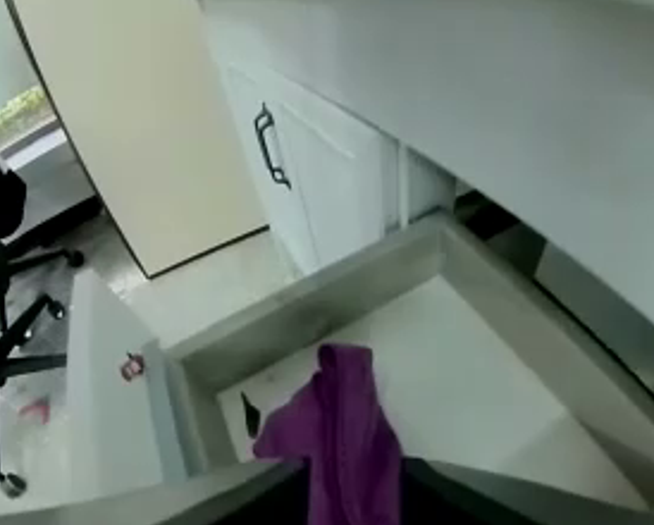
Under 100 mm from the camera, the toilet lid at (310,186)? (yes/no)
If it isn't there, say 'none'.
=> none
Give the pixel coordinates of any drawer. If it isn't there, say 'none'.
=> (533,378)
